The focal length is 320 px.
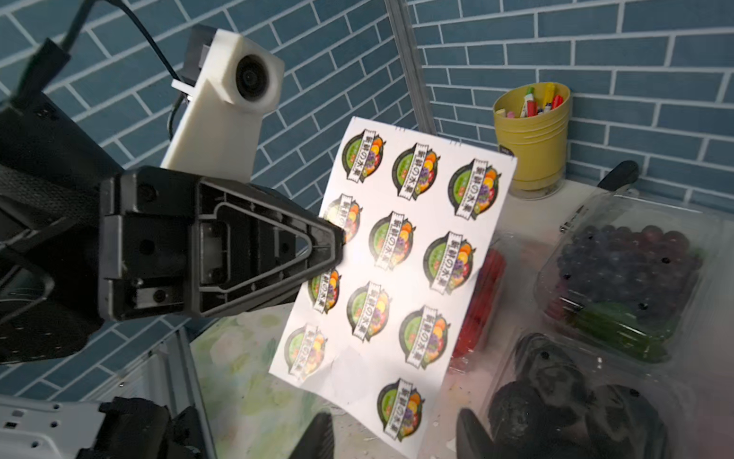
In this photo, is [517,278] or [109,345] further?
[109,345]

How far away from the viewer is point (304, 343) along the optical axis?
0.153m

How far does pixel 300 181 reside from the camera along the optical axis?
28.39 inches

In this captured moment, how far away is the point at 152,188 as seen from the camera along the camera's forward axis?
152 mm

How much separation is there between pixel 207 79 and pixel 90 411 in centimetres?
35.5

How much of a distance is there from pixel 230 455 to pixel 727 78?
79.0 centimetres

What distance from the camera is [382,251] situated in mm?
142

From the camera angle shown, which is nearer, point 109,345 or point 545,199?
point 545,199

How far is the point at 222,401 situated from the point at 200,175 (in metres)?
0.476

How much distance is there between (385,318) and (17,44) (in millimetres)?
618

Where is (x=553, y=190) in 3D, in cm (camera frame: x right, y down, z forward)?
(33.8, -6.5, 55.9)

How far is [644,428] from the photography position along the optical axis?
0.829ft

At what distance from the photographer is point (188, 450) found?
44.1cm

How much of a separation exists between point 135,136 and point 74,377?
1.375ft

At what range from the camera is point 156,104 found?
1.799 feet

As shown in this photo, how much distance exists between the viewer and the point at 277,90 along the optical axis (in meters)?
0.189

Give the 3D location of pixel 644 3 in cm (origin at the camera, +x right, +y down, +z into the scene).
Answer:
(35.4, -26.8, 39.4)

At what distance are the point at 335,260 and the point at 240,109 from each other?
0.101 m

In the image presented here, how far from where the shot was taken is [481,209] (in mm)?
127

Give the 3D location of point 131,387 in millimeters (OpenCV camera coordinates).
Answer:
(-436, 275, 611)

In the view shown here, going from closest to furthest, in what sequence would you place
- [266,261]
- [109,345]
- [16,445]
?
1. [266,261]
2. [16,445]
3. [109,345]

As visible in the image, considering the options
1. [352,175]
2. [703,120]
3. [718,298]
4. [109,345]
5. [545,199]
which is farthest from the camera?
[109,345]

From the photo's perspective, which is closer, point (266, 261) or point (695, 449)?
point (266, 261)
